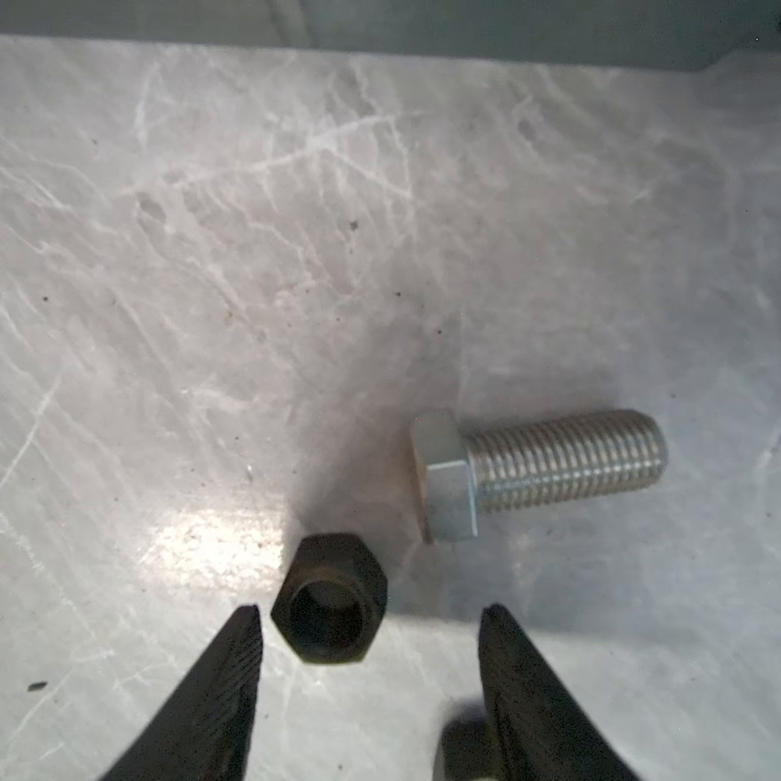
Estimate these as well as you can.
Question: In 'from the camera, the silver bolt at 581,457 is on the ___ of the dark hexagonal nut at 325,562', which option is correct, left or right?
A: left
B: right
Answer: B: right

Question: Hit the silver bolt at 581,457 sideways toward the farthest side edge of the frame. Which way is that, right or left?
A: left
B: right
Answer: A: left

